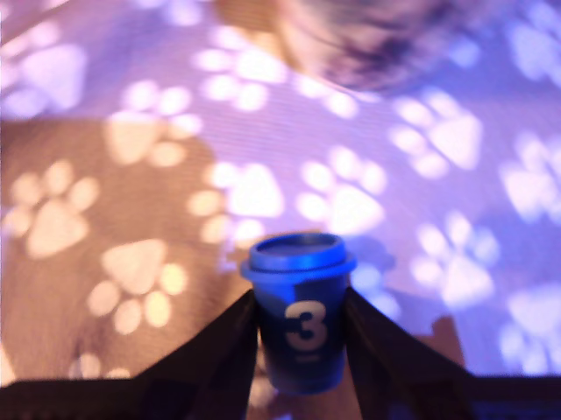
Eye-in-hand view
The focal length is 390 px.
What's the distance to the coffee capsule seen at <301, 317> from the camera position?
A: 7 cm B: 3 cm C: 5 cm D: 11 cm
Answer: D
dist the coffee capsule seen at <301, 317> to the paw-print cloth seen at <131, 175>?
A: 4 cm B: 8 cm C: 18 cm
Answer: B
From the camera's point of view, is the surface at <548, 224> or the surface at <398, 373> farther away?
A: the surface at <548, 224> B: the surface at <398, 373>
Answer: A
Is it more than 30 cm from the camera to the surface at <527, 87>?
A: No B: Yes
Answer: A
